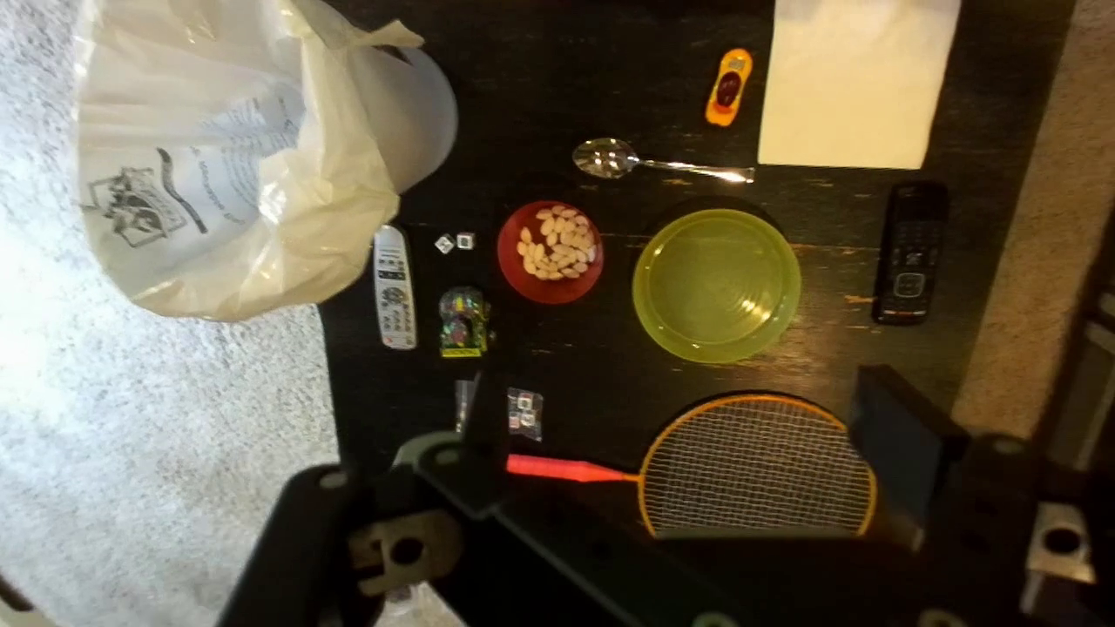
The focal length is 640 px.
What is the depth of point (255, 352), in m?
1.555
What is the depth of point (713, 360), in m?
0.776
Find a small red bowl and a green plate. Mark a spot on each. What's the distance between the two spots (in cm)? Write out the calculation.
Small red bowl: at (550, 294), depth ≈ 78.2 cm
Green plate: at (715, 283), depth ≈ 74.8 cm
Offset in the image plane ≈ 19.4 cm
Depth offset = 78.2 - 74.8 = 3.4 cm
Straight-line distance = sqrt(offset in the image plane^2 + depth offset^2) = sqrt(19.4^2 + 3.4^2) = 19.7 cm
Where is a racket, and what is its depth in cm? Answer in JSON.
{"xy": [758, 461], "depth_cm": 83.2}
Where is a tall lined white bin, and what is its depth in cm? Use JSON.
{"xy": [349, 174], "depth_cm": 47.4}
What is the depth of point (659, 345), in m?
0.793
